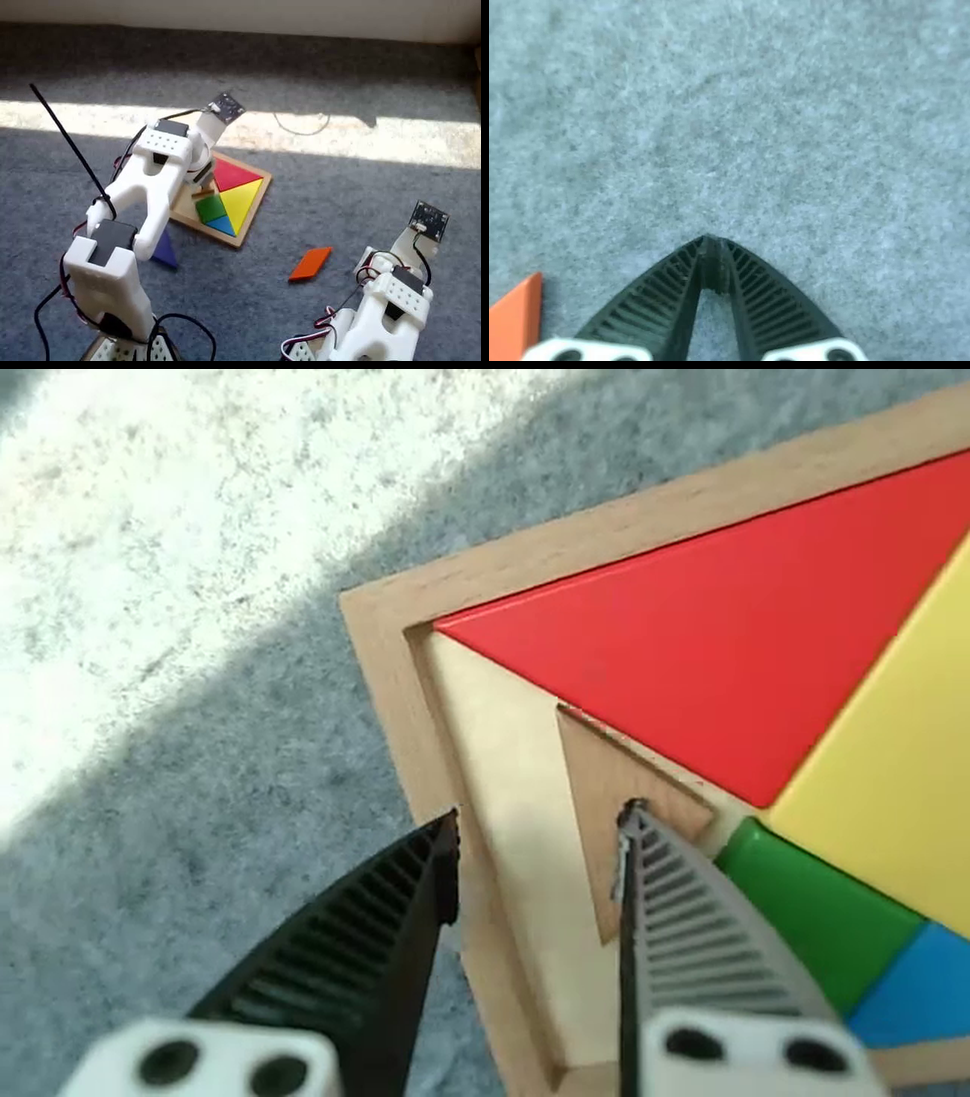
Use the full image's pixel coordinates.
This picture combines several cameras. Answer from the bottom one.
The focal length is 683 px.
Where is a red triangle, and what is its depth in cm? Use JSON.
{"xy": [728, 657], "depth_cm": 11.0}
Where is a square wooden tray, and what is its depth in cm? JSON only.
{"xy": [382, 642], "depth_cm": 12.0}
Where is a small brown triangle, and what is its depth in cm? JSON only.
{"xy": [614, 794], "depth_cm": 12.4}
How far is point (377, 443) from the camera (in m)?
0.113
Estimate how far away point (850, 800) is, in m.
0.114
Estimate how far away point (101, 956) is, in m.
0.148
